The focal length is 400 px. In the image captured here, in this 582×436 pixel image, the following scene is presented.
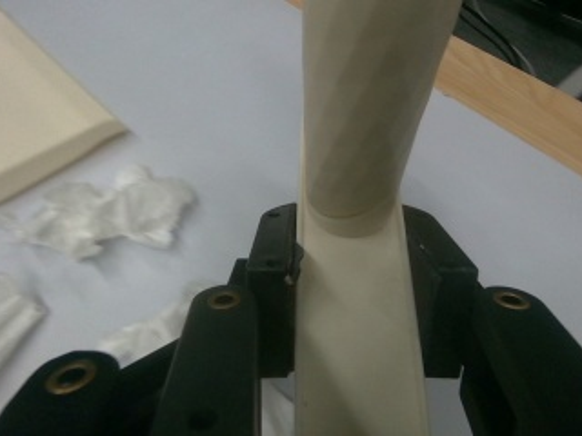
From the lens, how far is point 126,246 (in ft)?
0.623

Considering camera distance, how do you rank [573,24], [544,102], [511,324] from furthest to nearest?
1. [573,24]
2. [544,102]
3. [511,324]

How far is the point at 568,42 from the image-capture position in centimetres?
140.7

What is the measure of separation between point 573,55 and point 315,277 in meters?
1.733

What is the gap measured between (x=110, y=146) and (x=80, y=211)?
0.206 feet

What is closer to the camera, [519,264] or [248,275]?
[248,275]

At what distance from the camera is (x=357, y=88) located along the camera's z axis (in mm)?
60

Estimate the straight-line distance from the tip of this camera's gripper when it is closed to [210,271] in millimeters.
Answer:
89

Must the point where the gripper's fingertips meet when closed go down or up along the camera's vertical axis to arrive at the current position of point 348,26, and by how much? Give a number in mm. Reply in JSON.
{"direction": "up", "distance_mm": 34}

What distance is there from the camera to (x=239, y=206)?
20.4 cm

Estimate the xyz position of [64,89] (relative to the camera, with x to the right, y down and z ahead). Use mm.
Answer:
(-140, -79, 247)

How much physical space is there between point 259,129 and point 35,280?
137 mm

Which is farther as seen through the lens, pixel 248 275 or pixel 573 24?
pixel 573 24

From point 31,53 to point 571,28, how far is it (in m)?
1.828

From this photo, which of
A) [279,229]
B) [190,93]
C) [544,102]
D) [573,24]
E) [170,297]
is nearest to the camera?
[279,229]

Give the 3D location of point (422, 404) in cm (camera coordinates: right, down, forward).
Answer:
(2.4, 3.4, 7.0)

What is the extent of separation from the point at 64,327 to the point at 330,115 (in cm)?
15.6

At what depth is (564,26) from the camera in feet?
4.800

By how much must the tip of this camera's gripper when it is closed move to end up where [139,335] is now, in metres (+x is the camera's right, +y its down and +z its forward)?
(-0.076, 0.040, 0.054)

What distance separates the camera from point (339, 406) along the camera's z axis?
0.070 metres

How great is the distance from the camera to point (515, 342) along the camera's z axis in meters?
0.059

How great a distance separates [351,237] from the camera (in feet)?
0.300

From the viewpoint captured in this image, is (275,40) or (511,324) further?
(275,40)

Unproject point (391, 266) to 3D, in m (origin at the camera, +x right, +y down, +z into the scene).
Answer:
(0.022, 0.011, 0.086)

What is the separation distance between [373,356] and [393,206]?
36 millimetres

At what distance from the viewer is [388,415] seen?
0.069 meters

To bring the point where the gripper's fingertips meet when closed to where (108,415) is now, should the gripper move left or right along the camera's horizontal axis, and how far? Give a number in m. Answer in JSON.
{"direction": "left", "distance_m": 0.038}
